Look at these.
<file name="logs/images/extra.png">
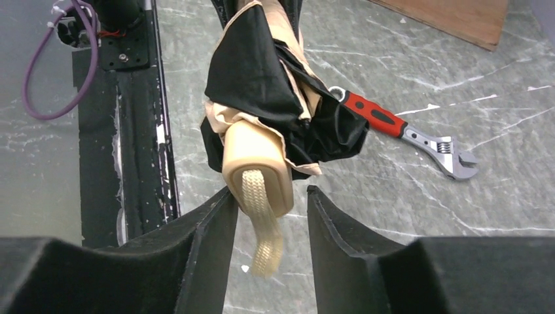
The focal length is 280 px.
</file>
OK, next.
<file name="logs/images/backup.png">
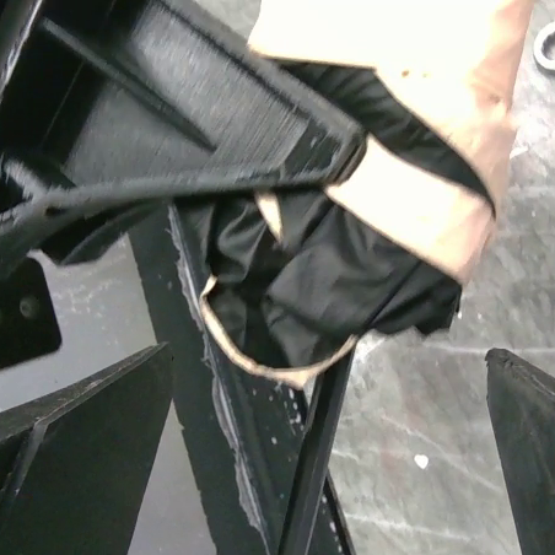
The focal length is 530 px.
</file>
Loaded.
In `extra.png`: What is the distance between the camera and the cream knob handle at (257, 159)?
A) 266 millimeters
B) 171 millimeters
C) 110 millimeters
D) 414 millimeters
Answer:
C
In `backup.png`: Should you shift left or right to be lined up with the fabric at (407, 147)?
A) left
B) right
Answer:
B
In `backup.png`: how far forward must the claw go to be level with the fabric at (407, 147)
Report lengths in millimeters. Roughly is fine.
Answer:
17 millimeters.
